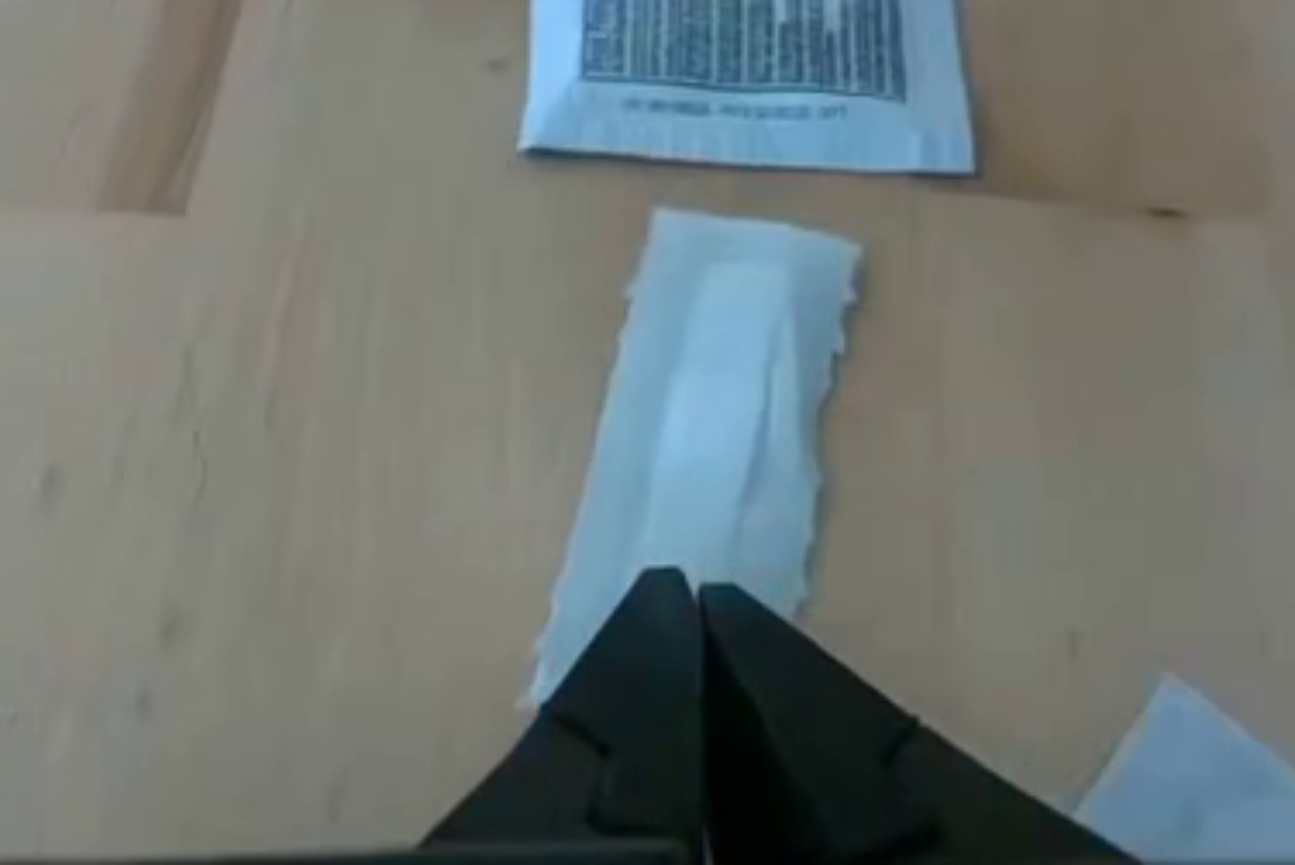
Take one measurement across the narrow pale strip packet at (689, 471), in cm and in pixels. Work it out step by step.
Physical size: about 2.5 cm
Opposite edges: (592, 446), (819, 505)
Apparent size = sqrt((819 - 592)^2 + (505 - 446)^2) = 235 px
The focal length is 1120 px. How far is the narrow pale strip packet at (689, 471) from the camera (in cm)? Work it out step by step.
Distance = focal length * physical size / apparent size = 1120 * 2.5 / 235 = 11.9 cm
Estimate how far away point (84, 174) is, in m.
0.132
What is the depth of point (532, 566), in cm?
11.4
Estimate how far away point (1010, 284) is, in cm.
13.0
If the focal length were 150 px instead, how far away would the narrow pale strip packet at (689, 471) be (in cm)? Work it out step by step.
Distance = focal length * physical size / apparent size = 150 * 2.5 / 235 = 1.6 cm
